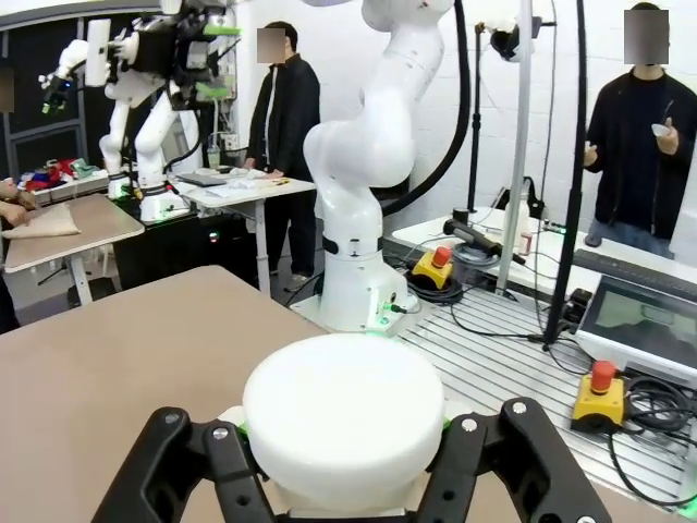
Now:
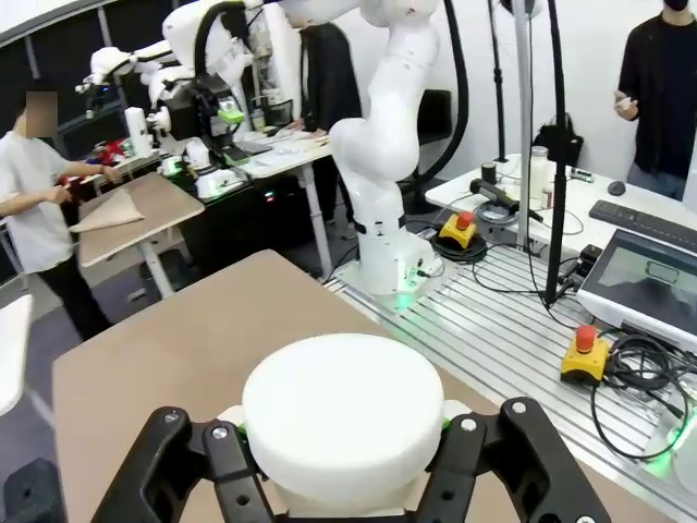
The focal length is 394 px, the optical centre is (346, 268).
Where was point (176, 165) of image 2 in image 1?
[123, 188]
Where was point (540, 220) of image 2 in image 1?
[522, 263]
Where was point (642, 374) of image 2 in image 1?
[655, 415]
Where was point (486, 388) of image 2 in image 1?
hidden
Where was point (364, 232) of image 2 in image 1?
[335, 251]
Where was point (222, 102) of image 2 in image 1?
[209, 17]
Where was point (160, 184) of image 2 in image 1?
[103, 204]
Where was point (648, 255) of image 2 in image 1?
[639, 299]
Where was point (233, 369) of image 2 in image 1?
[158, 395]
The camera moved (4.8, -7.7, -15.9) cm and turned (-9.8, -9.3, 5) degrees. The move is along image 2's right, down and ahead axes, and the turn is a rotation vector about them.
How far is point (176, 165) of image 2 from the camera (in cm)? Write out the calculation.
Match in image 1: (123, 188)
Lens distortion: too large to triangulate
Depth by eye ≈ 234.6 cm
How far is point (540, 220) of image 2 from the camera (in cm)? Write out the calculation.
Match in image 1: (522, 263)
Lens distortion: too large to triangulate
Depth by eye ≈ 98.0 cm
